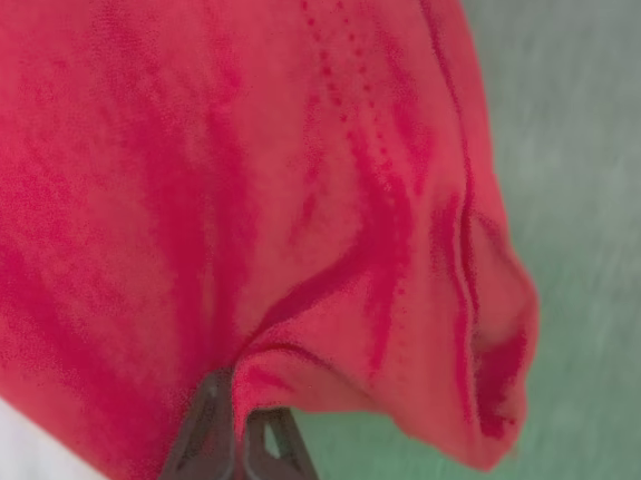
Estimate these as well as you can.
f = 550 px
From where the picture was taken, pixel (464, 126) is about 3 in away.
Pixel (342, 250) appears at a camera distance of 3 in.
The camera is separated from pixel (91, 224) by 3 in.
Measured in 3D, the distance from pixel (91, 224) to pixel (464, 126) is 2 in.
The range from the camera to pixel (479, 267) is 3 in.
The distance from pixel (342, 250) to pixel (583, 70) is 2 in.
